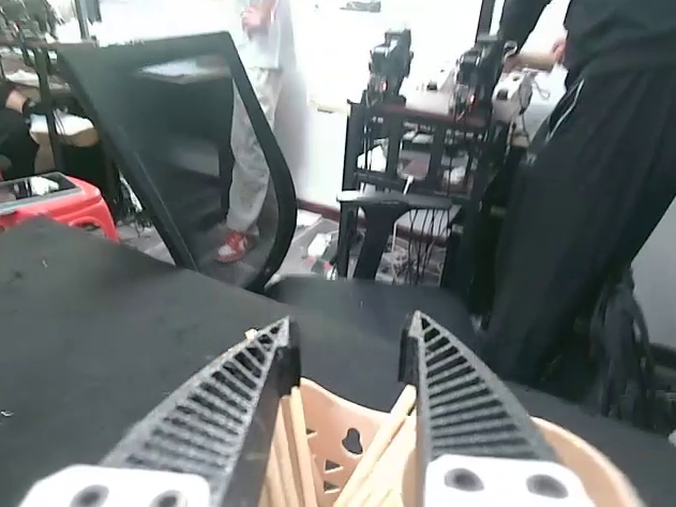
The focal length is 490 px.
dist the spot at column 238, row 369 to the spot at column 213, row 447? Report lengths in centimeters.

2.2 cm

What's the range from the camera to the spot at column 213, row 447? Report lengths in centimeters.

8.5 cm

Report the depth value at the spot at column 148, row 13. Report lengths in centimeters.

152.3 cm

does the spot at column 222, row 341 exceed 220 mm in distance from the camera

yes

